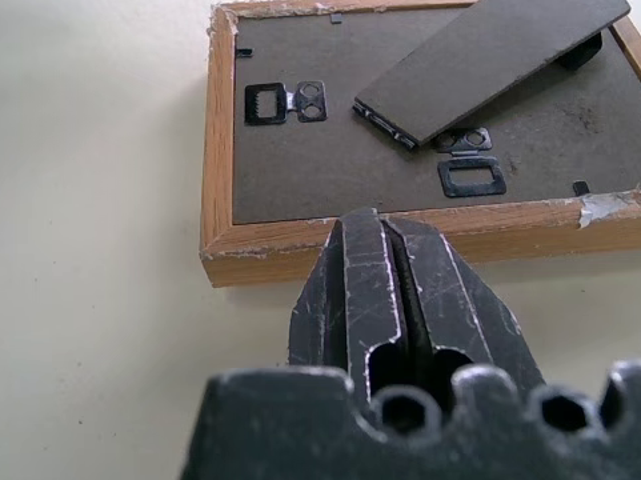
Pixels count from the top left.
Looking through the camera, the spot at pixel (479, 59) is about 19.6 centimetres away.
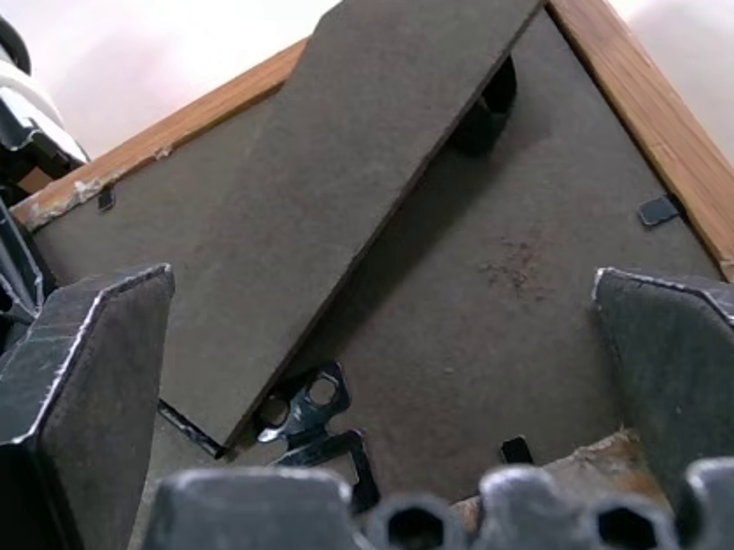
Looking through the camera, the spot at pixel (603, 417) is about 10.4 centimetres away.
